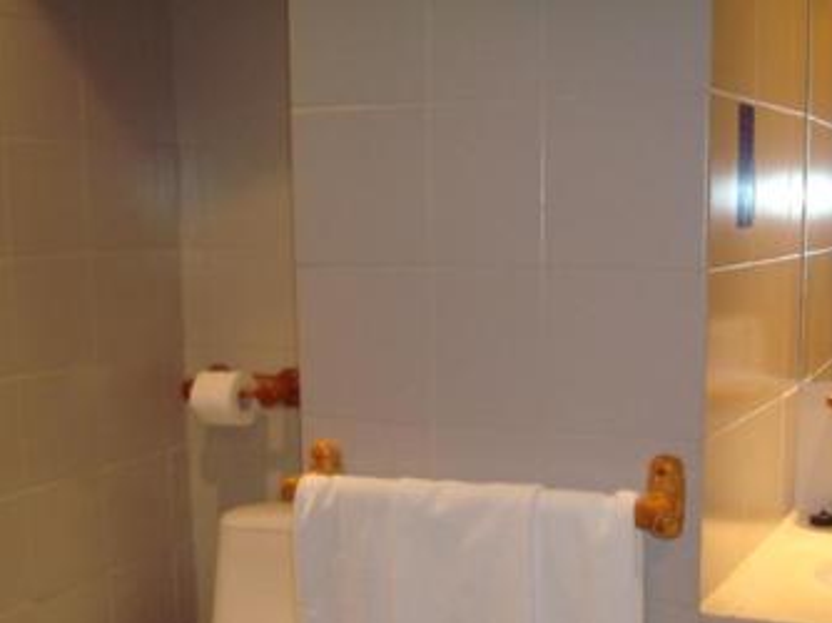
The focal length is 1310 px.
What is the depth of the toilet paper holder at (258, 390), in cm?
283.4
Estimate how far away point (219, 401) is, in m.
2.766
